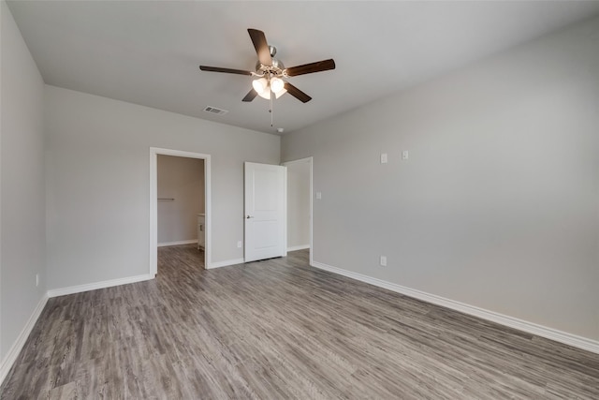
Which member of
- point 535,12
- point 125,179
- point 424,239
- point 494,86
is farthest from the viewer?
point 125,179

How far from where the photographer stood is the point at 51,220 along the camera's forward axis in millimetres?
3197

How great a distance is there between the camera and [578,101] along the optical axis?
83.8 inches

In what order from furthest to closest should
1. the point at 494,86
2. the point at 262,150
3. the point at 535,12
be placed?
the point at 262,150 > the point at 494,86 > the point at 535,12

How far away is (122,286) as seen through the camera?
3.59 meters

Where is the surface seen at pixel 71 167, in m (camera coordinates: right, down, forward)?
(-3.14, -0.45, 3.33)

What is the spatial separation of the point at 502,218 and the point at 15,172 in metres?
4.59

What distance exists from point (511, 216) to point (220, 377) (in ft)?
9.98

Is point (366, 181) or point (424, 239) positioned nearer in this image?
point (424, 239)

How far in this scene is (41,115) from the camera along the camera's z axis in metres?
3.02

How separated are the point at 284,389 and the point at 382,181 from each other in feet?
9.25

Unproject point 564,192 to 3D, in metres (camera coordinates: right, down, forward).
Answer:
(2.40, -0.07, 2.19)

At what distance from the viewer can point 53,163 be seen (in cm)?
323

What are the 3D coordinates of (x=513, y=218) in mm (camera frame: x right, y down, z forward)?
(2171, 190, 2457)

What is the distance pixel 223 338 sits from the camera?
7.41 ft

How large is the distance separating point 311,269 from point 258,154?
2.66 metres

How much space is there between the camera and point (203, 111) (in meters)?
4.10

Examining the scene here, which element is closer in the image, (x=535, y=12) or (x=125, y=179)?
(x=535, y=12)

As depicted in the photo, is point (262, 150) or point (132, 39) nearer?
point (132, 39)

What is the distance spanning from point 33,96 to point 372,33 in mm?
3625

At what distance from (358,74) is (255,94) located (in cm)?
125

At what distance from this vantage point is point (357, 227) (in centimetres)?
394

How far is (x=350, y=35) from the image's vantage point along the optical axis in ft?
7.32
